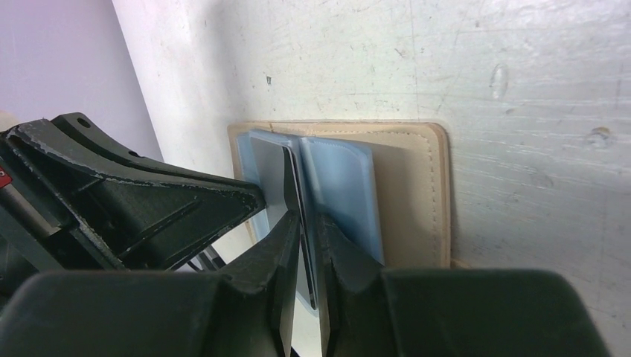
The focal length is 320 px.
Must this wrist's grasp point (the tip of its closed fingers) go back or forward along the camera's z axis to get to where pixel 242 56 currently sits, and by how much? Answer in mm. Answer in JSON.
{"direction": "forward", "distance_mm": 27}

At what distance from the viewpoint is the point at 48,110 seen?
56.0 centimetres

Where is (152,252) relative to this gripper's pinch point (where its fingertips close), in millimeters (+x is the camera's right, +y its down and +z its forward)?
(-87, 24, 31)

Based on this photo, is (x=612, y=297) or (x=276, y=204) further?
(x=276, y=204)

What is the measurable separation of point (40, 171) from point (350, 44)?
15.3 centimetres

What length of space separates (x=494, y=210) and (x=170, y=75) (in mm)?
356

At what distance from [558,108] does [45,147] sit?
19.0cm

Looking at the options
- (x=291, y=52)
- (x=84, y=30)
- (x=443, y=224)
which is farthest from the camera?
(x=84, y=30)

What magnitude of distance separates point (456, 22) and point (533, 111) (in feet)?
0.087

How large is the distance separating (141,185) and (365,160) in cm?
12.1

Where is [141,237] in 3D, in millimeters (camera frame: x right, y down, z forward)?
(-94, 33, 175)

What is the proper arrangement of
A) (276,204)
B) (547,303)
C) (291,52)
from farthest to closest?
(276,204), (291,52), (547,303)

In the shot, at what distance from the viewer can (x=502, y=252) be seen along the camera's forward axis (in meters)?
0.082

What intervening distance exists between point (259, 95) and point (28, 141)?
0.108 metres

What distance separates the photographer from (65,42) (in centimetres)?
55.4

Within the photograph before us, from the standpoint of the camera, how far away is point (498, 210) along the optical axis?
0.079m

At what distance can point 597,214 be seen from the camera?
62mm

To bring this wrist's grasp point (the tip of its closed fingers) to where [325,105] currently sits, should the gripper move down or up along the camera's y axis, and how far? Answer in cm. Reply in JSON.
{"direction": "up", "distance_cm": 4.7}

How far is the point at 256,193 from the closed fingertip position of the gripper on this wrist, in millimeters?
51

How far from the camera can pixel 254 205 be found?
0.623 feet

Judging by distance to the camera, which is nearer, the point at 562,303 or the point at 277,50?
the point at 562,303

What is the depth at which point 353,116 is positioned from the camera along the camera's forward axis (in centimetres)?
11.5

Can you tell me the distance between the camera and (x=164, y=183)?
0.170 meters

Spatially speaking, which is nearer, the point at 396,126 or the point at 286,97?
the point at 396,126

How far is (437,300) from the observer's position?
3.2 centimetres

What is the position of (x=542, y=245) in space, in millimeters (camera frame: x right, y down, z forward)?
(53, 15, 73)

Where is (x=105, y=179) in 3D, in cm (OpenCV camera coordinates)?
(-10.4, 0.1, 16.0)
